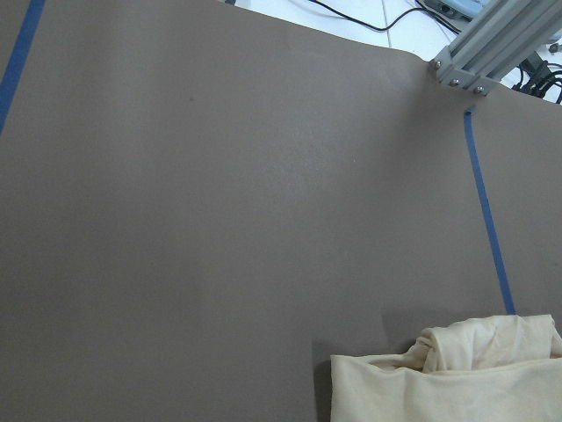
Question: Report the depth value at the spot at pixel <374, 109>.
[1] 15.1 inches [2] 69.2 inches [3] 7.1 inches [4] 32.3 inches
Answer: 1

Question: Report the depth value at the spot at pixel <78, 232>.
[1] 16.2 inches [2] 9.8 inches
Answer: 2

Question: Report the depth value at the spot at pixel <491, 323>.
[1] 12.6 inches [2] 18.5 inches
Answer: 1

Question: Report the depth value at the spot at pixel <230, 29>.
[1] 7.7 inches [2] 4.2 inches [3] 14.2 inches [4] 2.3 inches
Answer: 3

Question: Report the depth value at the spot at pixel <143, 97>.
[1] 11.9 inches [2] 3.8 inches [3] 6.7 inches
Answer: 1

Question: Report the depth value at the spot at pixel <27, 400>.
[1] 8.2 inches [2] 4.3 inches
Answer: 1

